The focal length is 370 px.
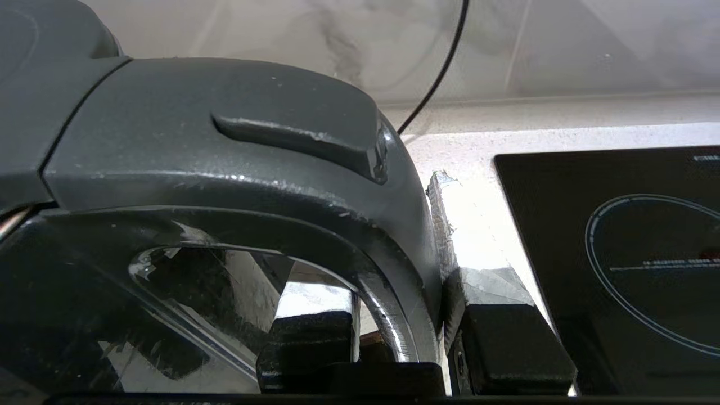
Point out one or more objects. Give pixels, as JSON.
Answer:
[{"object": "kettle", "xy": [225, 130]}]

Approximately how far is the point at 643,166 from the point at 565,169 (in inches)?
3.95

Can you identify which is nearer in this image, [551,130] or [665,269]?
[665,269]

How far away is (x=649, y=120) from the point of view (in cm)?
50.5

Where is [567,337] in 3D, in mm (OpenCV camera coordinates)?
(189, 120, 335)

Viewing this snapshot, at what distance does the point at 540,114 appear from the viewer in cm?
50.7

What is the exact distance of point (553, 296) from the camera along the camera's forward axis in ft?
1.189

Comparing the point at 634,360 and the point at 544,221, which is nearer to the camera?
the point at 634,360

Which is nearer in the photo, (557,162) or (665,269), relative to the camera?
(665,269)

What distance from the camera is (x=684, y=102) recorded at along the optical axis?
495 millimetres

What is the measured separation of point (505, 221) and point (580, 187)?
0.116m

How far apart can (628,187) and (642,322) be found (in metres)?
0.185

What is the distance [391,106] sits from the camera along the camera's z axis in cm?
50.3

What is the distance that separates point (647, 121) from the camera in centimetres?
50.5

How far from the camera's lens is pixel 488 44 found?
43.9 centimetres

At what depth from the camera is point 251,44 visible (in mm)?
436

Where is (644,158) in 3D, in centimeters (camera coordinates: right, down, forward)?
(37.6, -6.4, 48.4)

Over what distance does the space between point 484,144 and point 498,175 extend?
0.060m
